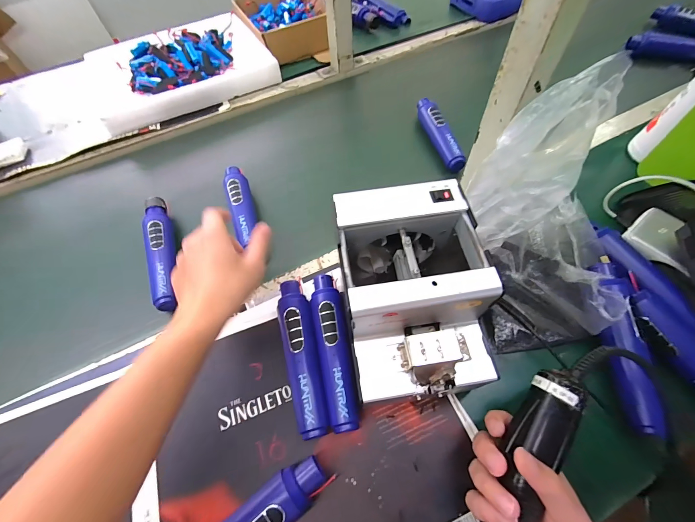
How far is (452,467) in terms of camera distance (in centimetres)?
30.0

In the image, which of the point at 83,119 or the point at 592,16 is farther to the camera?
the point at 592,16

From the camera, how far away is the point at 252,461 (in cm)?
31.1

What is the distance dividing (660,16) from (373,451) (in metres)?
1.105

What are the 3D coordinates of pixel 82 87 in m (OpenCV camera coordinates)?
(-0.570, -0.372, 0.660)

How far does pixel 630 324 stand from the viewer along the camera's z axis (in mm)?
310

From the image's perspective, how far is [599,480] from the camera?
0.295m

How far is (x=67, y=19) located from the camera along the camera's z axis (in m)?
1.505

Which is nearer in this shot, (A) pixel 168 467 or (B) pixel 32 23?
(A) pixel 168 467

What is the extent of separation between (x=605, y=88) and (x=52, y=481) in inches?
22.55

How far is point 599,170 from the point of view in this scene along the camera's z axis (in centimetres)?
55.0

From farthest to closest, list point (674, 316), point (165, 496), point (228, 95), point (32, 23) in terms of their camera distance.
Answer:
point (32, 23), point (228, 95), point (674, 316), point (165, 496)

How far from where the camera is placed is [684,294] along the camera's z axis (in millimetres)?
335

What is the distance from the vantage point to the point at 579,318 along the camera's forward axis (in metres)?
0.327

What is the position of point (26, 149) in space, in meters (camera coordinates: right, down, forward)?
(-0.613, -0.212, 0.588)

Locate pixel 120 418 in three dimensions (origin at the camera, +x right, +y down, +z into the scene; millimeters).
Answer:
(-158, 110, 212)

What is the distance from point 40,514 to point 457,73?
1.002 m

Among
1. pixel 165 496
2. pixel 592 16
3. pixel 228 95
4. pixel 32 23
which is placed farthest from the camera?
pixel 32 23

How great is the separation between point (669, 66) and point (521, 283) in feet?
2.192

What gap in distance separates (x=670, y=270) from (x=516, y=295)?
17.5 centimetres

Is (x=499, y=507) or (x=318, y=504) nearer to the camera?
(x=499, y=507)

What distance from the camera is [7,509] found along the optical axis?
17.5 centimetres

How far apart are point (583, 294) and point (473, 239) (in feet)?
0.453
